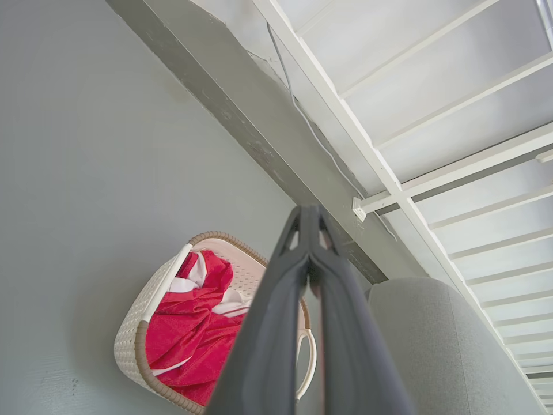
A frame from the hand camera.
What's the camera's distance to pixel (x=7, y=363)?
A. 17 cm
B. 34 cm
B

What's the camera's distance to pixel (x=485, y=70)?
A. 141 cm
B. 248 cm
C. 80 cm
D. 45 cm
C

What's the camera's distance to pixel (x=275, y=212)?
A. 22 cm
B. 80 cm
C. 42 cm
B

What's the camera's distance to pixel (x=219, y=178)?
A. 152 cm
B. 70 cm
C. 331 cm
B

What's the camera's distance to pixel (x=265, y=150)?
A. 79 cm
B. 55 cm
A

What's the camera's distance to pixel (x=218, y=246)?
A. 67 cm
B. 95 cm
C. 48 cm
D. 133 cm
C

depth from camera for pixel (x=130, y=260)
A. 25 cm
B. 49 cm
B

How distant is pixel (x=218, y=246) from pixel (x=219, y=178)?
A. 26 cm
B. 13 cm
A

